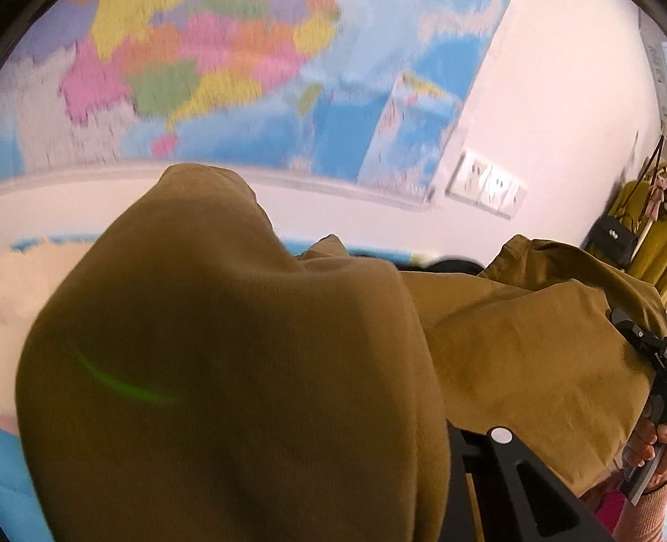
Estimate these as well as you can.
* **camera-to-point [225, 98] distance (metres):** 0.271
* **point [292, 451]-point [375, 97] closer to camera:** point [292, 451]
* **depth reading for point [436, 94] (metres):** 0.351
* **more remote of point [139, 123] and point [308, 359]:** point [139, 123]
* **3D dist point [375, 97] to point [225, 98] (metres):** 0.202
